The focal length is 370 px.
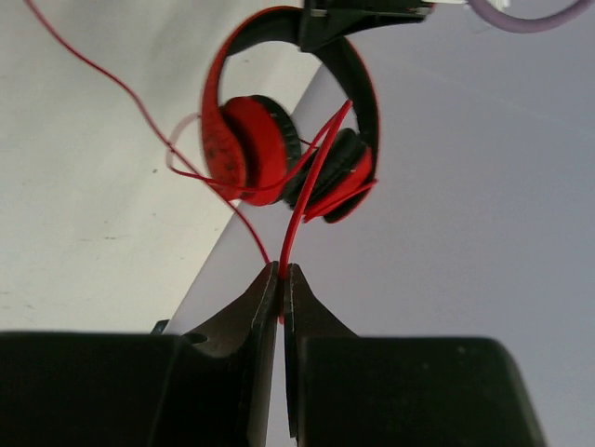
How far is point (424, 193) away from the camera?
1.884 feet

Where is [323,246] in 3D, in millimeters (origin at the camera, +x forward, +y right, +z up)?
(629, 45, -30)

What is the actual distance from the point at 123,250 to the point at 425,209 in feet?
1.52

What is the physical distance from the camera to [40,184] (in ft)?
1.29

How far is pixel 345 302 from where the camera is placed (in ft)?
1.97

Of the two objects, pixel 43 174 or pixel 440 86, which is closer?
pixel 43 174

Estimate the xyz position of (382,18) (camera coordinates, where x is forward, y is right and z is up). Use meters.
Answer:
(0.293, 0.069, 0.171)

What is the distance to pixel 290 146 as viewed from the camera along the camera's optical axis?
0.875ft

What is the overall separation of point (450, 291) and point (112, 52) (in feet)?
1.74

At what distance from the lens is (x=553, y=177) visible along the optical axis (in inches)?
20.00

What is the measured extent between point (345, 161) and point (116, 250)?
15.28 inches

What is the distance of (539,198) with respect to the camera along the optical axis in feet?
1.68

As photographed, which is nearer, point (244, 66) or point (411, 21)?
point (411, 21)

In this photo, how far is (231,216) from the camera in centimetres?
70.6

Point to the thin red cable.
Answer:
(311, 186)

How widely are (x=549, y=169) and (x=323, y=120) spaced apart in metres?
0.36

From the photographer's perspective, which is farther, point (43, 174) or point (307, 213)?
point (43, 174)

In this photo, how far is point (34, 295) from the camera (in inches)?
18.00
